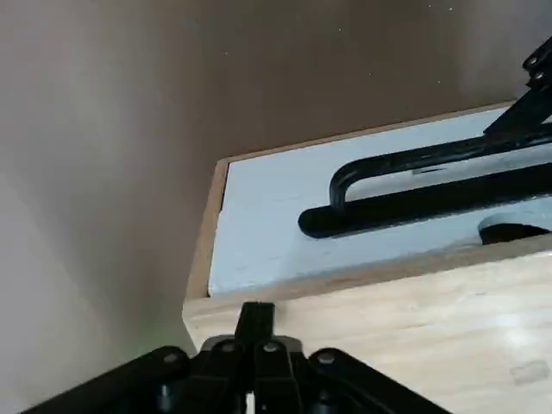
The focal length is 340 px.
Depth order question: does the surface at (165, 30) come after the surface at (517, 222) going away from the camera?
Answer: yep
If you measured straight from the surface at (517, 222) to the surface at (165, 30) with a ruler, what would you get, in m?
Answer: 0.290 metres
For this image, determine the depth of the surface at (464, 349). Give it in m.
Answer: 0.194 metres
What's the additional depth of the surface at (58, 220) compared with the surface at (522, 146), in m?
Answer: 0.186 metres
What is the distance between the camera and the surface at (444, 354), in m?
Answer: 0.194 metres
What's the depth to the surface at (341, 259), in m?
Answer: 0.180 metres
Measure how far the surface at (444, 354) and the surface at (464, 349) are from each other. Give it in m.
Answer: 0.012 metres
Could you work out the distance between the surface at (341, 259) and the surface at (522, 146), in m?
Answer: 0.112 metres
